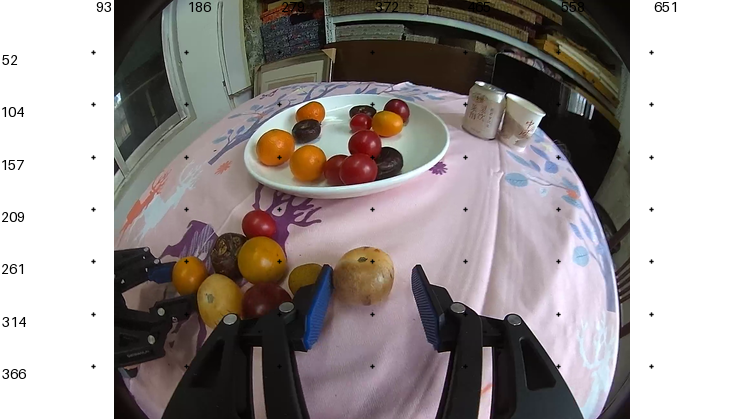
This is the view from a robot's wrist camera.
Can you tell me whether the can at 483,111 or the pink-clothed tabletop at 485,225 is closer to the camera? the pink-clothed tabletop
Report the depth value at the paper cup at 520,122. 21.5 cm
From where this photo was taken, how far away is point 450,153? 23.6 cm
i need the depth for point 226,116 38.0 cm
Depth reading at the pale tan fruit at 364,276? 10.6 cm
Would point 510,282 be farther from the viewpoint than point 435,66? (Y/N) N
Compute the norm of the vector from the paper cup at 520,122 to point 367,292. 31.7 cm
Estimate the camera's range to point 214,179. 21.6 cm
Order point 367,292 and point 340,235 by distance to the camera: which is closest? point 367,292
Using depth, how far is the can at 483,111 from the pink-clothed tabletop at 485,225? 19.9 cm
